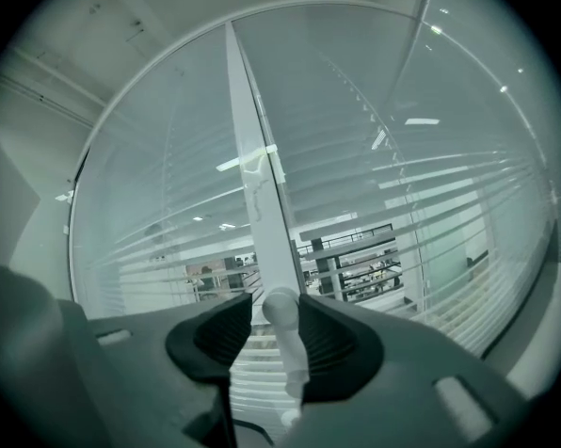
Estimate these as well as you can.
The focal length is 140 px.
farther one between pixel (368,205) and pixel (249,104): Pixel (249,104)
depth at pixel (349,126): 14.9 centimetres
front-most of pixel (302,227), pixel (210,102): Pixel (302,227)
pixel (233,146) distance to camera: 18.4 centimetres
